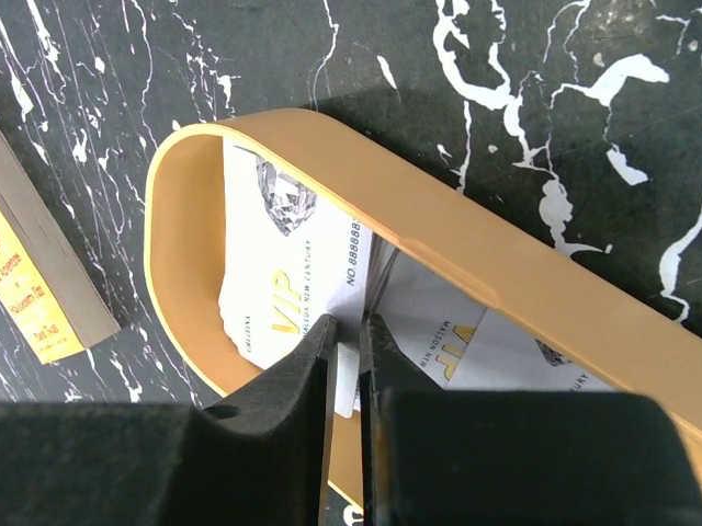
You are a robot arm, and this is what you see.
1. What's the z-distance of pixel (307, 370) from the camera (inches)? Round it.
Approximately 4 inches
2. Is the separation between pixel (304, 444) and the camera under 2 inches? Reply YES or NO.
NO
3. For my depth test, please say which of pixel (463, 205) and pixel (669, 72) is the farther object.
Pixel (463, 205)
